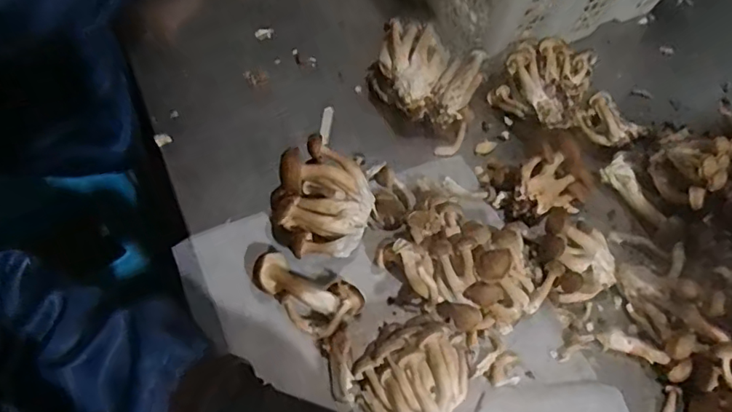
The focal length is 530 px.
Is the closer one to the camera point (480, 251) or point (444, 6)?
point (480, 251)

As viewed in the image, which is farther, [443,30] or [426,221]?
[443,30]

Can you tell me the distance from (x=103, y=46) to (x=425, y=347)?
0.48 m

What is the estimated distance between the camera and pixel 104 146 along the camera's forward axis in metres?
0.71

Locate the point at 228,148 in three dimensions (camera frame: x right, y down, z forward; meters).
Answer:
(-0.153, -0.063, 0.593)

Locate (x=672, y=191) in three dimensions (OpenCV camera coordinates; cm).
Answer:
(29.8, -1.4, 51.8)

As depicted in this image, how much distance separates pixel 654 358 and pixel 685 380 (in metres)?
0.03

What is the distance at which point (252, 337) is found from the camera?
47.3 centimetres

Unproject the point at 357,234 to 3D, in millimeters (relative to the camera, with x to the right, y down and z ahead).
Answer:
(-8, 25, 483)

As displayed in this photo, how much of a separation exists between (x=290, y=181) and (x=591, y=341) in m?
0.30

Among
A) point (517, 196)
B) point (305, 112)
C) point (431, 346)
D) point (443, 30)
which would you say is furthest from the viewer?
point (443, 30)

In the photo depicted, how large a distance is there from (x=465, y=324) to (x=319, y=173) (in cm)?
18.1

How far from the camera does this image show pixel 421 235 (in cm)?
46.7

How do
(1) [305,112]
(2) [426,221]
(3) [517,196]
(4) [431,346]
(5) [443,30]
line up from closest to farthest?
(4) [431,346] → (2) [426,221] → (3) [517,196] → (1) [305,112] → (5) [443,30]

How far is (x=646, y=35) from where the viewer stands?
2.375 ft

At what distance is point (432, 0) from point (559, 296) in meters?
0.40

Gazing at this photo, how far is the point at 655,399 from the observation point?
462mm

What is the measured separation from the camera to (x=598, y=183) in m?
0.57

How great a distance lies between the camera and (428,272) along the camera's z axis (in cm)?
47.9

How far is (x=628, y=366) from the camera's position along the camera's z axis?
475 mm

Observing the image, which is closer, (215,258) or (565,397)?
(565,397)

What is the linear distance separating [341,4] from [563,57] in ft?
1.17

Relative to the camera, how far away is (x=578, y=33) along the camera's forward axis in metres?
0.66
